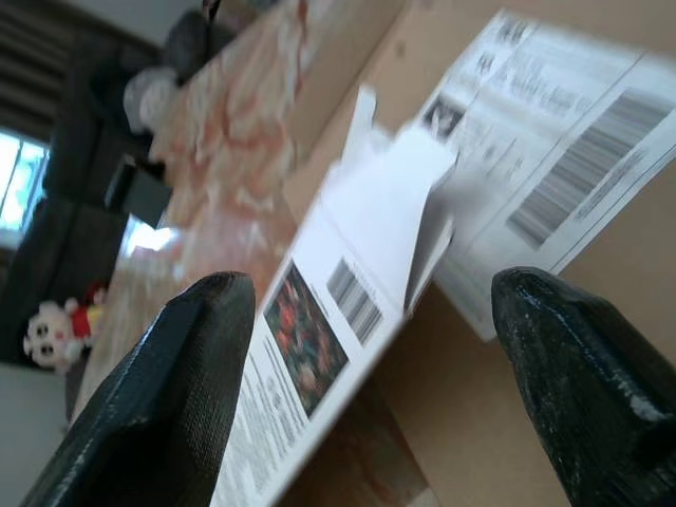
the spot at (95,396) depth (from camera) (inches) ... 2.4
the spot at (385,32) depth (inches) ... 9.5
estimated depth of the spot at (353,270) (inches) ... 5.4
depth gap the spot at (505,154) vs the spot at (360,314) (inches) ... 0.9
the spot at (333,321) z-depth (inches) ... 5.6
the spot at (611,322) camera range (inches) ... 2.7
